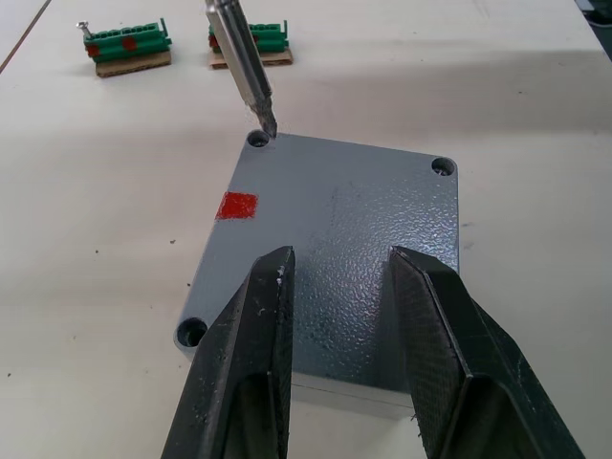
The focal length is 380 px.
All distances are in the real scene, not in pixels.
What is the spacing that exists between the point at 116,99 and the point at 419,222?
0.641ft

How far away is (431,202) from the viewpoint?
0.376 ft

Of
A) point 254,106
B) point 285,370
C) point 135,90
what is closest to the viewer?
point 285,370

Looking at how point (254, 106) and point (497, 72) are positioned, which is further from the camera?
point (497, 72)

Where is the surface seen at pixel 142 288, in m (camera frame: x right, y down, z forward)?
(-0.070, 0.024, 0.157)

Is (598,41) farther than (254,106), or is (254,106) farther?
(598,41)

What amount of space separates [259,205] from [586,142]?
194mm

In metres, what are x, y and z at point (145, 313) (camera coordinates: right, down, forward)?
(-0.066, 0.033, 0.151)

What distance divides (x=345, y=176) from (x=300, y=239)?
2.7 cm

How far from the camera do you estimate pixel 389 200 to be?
0.12m

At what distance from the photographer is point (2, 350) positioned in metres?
0.14

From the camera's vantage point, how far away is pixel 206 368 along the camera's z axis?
0.06 meters

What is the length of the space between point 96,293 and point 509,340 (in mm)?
154

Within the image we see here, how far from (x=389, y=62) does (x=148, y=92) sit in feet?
0.49

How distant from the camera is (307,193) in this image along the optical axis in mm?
115

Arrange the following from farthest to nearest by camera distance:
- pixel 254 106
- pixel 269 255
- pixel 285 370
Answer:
pixel 254 106 > pixel 269 255 > pixel 285 370

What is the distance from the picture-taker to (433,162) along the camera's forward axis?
0.408 ft

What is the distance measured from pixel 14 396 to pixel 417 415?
0.475ft

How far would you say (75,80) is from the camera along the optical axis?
22.7 centimetres

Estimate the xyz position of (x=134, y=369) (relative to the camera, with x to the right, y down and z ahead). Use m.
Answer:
(-0.065, 0.052, 0.140)

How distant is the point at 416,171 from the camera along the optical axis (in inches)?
4.75

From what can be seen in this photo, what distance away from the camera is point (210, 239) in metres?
0.11

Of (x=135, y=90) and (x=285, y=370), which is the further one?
(x=135, y=90)
